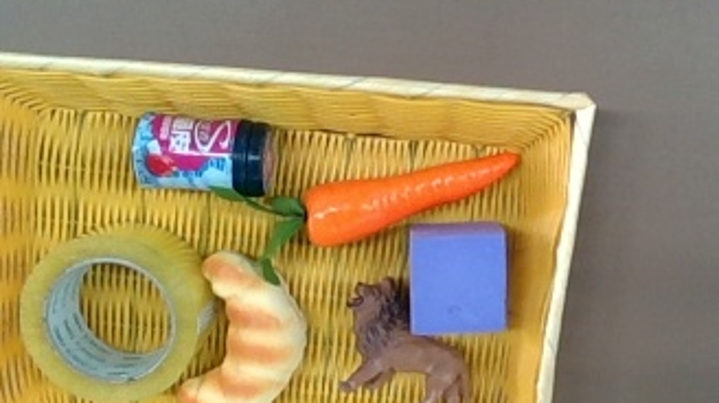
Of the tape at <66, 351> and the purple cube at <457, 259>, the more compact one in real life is the purple cube.
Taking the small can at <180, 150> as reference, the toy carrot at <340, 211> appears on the right side in the photo.
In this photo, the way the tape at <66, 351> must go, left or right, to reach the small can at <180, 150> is right.
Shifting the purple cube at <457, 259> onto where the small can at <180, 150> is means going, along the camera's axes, 6.6 inches left, 2.6 inches up and 0.3 inches back.
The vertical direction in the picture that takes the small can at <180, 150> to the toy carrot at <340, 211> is down.
